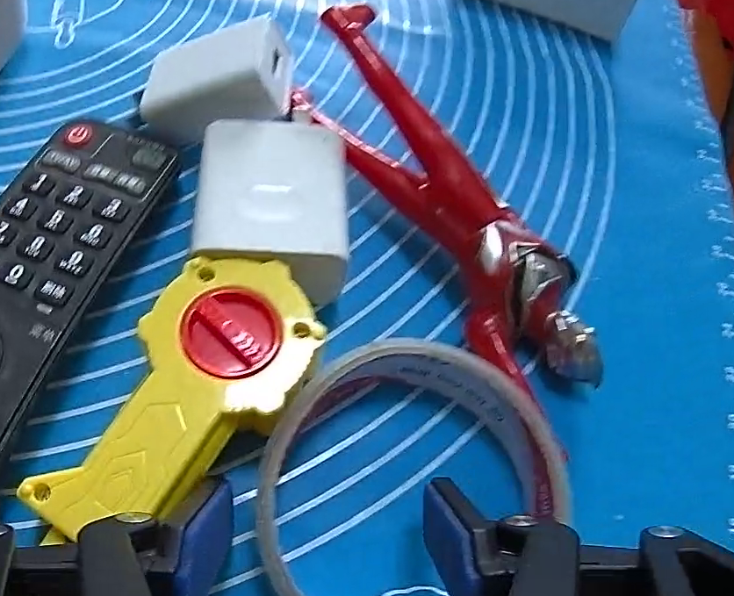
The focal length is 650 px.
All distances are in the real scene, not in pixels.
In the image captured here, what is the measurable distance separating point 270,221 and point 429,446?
7.7 cm

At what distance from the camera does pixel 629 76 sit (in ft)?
0.971

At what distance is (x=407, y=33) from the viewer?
0.909ft

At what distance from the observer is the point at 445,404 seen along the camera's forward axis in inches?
7.45

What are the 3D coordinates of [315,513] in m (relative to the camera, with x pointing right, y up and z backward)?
(-0.013, -0.057, -0.166)

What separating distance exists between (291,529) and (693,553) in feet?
0.357

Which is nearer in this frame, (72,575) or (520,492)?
(72,575)

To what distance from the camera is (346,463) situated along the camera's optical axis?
17.5 centimetres

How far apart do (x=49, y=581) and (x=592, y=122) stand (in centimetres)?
26.6

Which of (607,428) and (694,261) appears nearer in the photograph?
(607,428)

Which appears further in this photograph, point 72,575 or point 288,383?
point 288,383

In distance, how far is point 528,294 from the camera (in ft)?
0.618

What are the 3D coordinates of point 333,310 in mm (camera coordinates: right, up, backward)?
(-10, -4, -198)

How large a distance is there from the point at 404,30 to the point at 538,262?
0.143m

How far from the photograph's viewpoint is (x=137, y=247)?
19.7 cm

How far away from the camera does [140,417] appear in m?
0.148

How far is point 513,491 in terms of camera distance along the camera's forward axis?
179 millimetres

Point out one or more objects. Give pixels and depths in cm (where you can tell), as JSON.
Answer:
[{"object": "red dial", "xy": [231, 333], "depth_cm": 16.0}, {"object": "clear tape ring", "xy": [527, 437]}]
